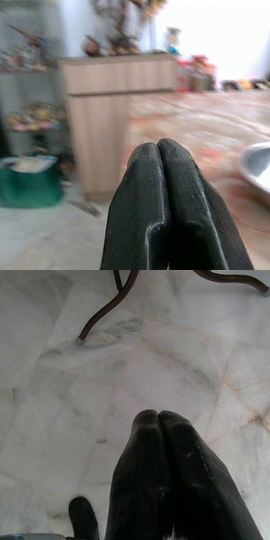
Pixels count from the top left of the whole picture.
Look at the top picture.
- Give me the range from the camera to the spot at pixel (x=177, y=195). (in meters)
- 0.062 m
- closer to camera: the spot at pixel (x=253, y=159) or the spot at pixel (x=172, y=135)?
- the spot at pixel (x=253, y=159)
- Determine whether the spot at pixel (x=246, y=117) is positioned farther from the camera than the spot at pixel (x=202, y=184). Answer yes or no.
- yes
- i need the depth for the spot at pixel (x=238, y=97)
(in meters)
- 0.881 m
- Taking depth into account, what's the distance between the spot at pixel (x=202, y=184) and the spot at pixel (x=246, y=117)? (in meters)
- 0.651 m
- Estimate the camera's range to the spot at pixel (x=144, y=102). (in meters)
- 0.854 m
